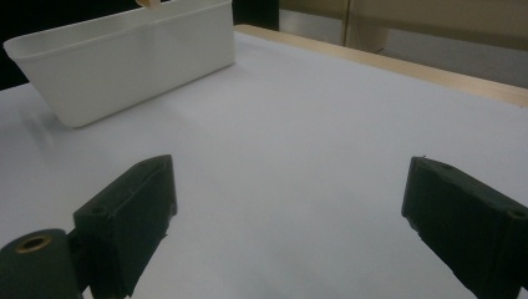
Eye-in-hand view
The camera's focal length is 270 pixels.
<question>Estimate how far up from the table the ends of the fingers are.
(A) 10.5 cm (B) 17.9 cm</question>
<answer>(A)</answer>
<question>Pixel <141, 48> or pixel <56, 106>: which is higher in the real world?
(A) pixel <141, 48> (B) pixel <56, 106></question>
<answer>(A)</answer>
